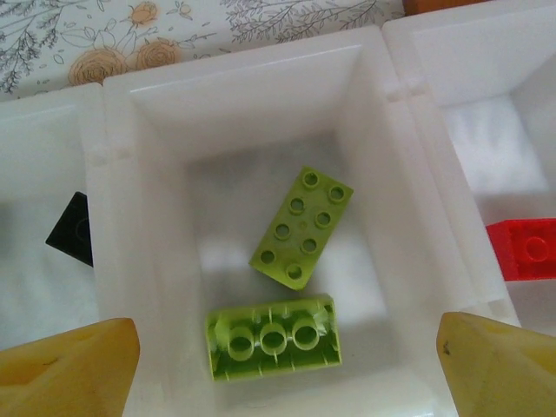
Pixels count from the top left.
After turning the image a quarter turn clockwise, would the red block at (x=524, y=249) sit above or below the black brick at (x=71, y=228)?
a) above
b) below

b

After rotating the image a quarter turn to the right, would the red block at (x=524, y=249) sit above or below the black brick at (x=71, y=228)?
a) below
b) above

a

Turning the image 90 degrees clockwise, in which half would the white tray at (x=395, y=200) land, top or bottom?
a) bottom
b) top

a

